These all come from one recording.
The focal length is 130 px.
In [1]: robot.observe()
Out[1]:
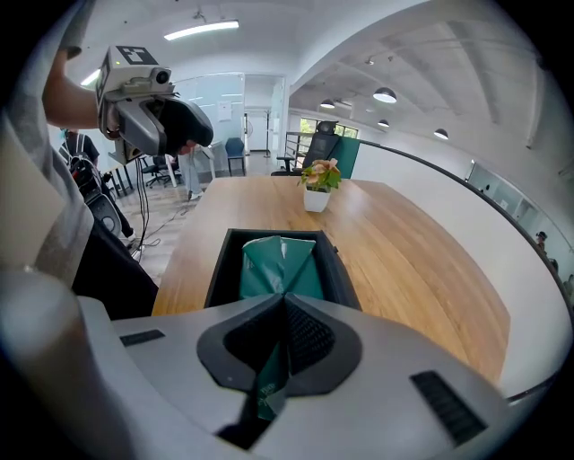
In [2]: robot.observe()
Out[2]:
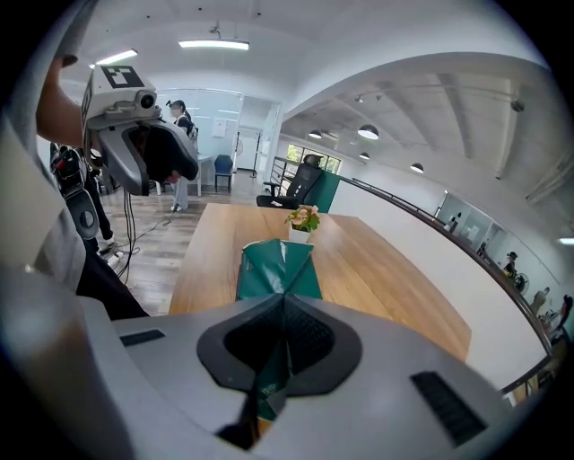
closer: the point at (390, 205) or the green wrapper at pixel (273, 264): The green wrapper at pixel (273, 264)
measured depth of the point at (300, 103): 2162 mm
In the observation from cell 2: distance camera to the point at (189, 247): 352 mm
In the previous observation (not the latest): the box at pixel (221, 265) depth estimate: 134 mm
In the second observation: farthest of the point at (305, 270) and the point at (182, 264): The point at (182, 264)
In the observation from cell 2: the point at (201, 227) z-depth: 448 mm
